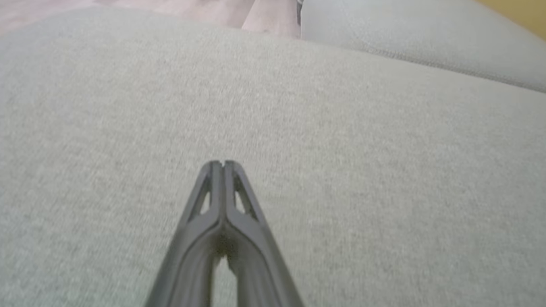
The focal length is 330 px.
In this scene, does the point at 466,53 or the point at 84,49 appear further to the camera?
the point at 466,53

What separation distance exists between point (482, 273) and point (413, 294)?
0.046m

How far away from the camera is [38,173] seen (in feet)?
0.550

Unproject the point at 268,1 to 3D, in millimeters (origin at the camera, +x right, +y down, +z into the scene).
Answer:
(-26, -940, 2030)

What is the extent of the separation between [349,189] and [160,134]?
0.126m

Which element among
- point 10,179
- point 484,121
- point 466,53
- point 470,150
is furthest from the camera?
point 466,53

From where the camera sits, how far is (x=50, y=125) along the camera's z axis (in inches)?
7.72

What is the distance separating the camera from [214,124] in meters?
0.233

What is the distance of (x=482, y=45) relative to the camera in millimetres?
675

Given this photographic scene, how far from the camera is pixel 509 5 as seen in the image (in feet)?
3.767

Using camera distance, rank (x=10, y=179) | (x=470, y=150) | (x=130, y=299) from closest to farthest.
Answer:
(x=130, y=299)
(x=10, y=179)
(x=470, y=150)

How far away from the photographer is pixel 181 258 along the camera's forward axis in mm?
67

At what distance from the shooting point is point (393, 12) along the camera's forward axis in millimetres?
726

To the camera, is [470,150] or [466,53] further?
[466,53]

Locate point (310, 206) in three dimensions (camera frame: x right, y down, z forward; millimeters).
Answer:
(21, 30, 196)

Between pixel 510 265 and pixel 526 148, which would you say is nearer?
pixel 510 265

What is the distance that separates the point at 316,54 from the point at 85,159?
281 millimetres

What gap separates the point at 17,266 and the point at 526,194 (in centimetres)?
30.5

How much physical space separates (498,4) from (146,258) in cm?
144.1

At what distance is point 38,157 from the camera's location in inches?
6.92

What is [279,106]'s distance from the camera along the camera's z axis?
267 millimetres

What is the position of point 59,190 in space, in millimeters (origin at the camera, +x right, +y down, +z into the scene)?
(-116, 21, 163)

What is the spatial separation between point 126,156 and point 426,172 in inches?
7.78
